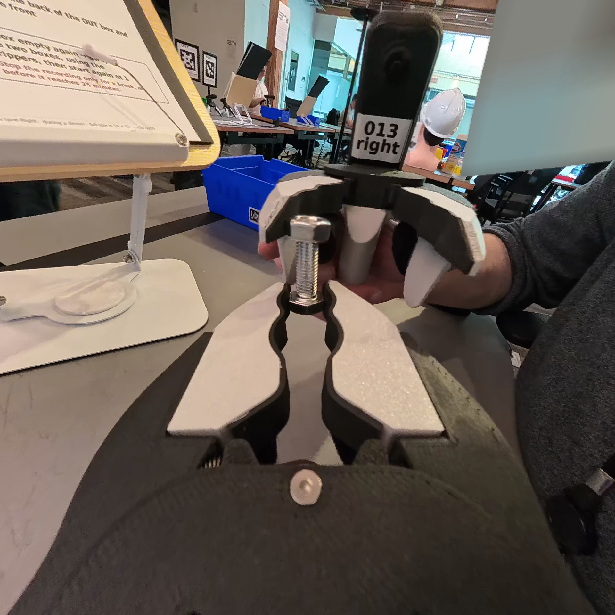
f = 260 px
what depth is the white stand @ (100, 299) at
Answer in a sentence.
The camera depth at the white stand @ (100, 299) is 29.2 centimetres.
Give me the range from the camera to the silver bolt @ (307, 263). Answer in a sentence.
In camera coordinates, the silver bolt @ (307, 263) has a depth of 11.2 centimetres.
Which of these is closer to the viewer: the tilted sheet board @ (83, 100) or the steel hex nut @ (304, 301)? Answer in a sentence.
Of the tilted sheet board @ (83, 100) and the steel hex nut @ (304, 301), the lower depth value goes to the steel hex nut.
